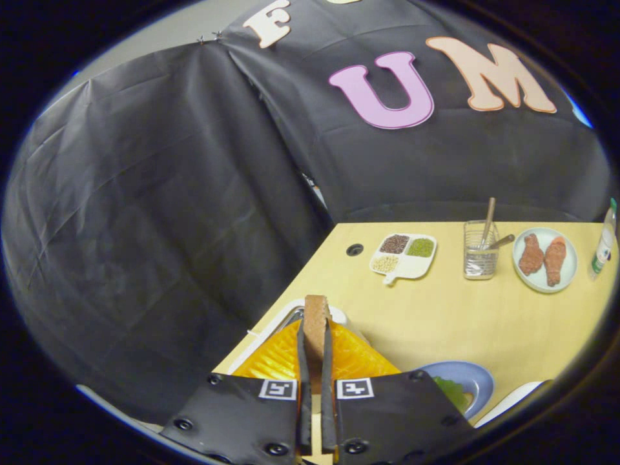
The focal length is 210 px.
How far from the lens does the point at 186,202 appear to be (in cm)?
58.8

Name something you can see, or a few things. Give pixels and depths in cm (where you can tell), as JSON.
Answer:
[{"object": "blue plate", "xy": [469, 377]}, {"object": "wooden table", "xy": [447, 317], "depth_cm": 31.3}, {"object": "small bottle", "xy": [603, 245]}, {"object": "orange toaster", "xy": [280, 358], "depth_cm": 8.5}]

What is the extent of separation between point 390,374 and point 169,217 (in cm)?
68.2

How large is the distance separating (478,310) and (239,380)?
0.430m

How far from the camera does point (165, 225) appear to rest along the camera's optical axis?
538 millimetres

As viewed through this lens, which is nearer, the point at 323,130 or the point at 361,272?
the point at 361,272

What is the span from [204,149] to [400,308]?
0.800 meters

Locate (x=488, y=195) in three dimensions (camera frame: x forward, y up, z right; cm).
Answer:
(48.8, 14.5, 56.6)

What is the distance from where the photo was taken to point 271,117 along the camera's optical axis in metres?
0.768

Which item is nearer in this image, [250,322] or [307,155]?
[250,322]

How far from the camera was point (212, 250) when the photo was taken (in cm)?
63.7

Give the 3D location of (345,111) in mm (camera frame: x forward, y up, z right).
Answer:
(614, 482, 118)

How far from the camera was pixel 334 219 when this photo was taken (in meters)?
0.925

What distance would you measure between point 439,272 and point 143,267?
0.794 meters

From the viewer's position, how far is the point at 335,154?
75.9cm

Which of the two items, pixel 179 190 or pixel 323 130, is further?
pixel 323 130

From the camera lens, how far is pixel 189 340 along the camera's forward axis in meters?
0.524

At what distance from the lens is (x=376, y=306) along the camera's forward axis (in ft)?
1.400
